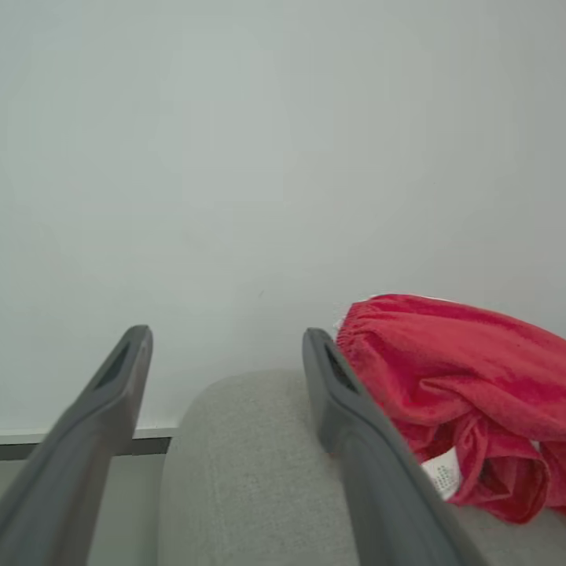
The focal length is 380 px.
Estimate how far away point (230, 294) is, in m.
0.639
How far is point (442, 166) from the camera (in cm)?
59.9
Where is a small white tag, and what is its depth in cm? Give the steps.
Pixel: (442, 474)
Edges: (437, 456), (455, 492)
Apparent size = sqrt((455 - 437)**2 + (492 - 456)**2) = 40 px
Actual size ~ 2.5 cm
Depth = focal length * actual size / apparent size = 380 * 2.5 / 40 = 23.8 cm
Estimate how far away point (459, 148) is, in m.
0.591
